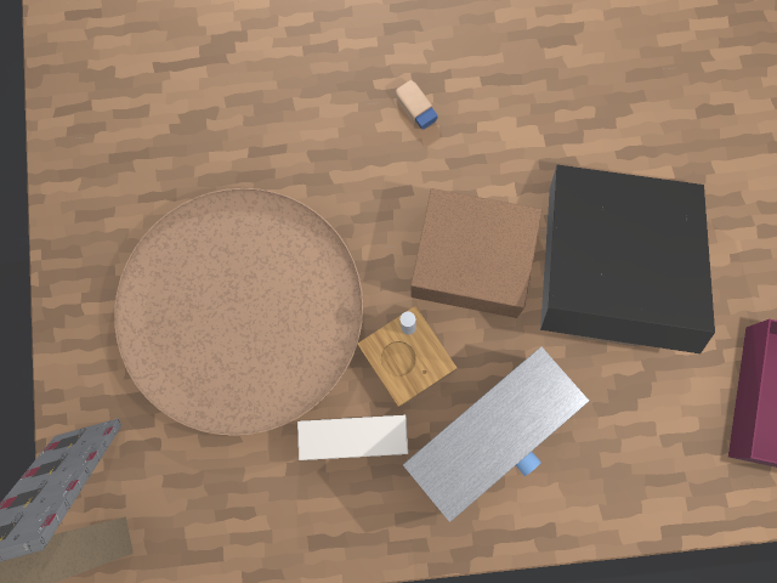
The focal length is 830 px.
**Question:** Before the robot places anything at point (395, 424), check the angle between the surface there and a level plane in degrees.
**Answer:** approx. 0°

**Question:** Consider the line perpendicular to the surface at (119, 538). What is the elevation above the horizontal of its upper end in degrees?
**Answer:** approx. 0°

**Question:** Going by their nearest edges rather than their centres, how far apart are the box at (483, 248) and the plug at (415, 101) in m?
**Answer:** approx. 0.088 m

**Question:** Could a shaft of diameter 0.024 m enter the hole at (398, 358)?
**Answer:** yes

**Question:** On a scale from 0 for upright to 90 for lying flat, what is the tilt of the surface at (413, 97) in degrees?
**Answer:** approx. 90°

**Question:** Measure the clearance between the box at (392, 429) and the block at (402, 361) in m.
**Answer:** approx. 0.009 m

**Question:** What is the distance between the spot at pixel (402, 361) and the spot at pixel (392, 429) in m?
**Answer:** approx. 0.072 m

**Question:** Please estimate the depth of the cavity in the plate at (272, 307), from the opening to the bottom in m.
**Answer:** approx. 0.018 m

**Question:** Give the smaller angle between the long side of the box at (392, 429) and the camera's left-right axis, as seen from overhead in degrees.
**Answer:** approx. 3°

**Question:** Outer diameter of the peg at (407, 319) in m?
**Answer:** approx. 0.015 m

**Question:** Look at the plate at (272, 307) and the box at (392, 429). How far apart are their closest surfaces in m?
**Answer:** approx. 0.004 m

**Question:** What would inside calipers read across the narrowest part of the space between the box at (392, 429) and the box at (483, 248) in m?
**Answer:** approx. 0.126 m

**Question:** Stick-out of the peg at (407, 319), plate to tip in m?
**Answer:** approx. 0.059 m

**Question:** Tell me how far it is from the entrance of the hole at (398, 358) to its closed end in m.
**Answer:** approx. 0.006 m

